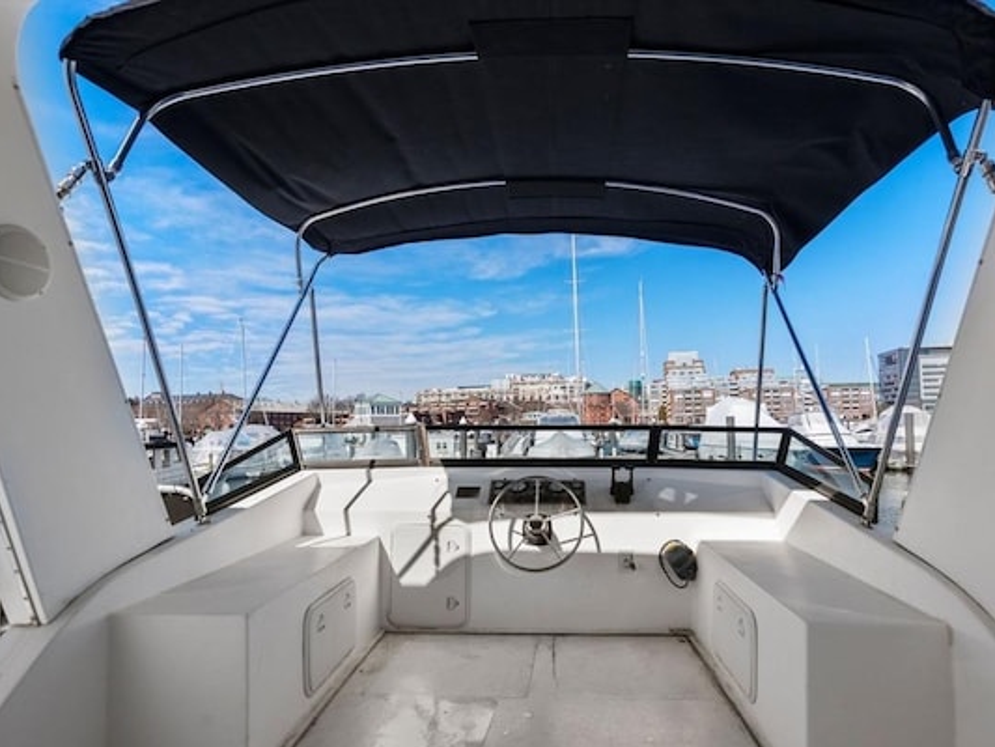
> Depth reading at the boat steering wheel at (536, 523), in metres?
2.47
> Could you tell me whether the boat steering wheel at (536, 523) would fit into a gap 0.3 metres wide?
no
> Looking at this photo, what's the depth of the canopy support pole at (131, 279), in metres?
1.72
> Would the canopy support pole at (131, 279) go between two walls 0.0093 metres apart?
no
